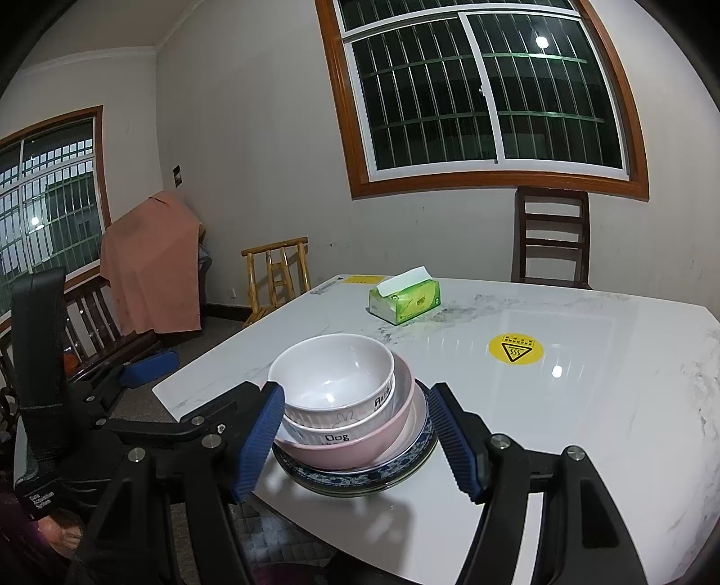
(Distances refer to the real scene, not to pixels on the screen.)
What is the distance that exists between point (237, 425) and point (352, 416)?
0.133 meters

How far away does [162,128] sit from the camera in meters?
1.968

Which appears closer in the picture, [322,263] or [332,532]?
[332,532]

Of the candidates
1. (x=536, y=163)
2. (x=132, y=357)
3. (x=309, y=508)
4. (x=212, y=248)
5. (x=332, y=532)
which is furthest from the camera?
(x=212, y=248)

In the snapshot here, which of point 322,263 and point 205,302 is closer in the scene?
point 322,263

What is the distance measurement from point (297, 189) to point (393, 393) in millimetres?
1586

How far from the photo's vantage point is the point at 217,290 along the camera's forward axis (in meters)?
2.417

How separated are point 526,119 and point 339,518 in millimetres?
1591

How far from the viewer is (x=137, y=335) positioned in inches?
69.20

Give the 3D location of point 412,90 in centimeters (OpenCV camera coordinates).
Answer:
(30.9, -120.7, 112.8)

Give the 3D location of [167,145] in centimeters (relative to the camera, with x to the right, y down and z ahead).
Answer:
(-199.4, -176.0, 201.6)

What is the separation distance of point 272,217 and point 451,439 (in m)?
1.866

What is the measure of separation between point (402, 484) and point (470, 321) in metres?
0.373

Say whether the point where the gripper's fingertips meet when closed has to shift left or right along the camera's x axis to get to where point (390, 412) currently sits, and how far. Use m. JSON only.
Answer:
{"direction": "right", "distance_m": 0.028}

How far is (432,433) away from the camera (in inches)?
10.33

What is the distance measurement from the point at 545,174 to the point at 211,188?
230.5cm

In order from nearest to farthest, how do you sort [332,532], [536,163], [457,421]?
[457,421], [332,532], [536,163]

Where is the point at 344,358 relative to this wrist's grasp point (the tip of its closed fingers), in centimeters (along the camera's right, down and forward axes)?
(-1.4, 1.4, 16.5)

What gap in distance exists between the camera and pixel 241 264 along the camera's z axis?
2.077 meters

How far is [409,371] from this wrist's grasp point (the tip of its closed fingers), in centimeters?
12.4

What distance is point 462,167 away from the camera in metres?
1.141

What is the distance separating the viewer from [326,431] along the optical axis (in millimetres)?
204

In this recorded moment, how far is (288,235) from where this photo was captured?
171.5cm

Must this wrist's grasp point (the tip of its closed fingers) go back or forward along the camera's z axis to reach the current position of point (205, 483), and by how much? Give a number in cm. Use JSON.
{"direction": "back", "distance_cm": 7.4}

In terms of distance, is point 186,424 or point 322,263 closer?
point 186,424

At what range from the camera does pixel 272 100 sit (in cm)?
132.2

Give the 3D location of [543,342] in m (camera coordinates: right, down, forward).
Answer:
(0.329, 0.054, 0.403)
